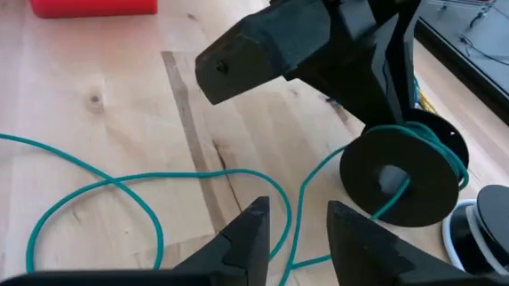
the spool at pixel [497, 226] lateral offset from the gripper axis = Right: 12.6 centimeters
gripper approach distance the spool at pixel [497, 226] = 5.3 centimeters
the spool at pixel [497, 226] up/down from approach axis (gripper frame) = Down: 4.3 centimeters
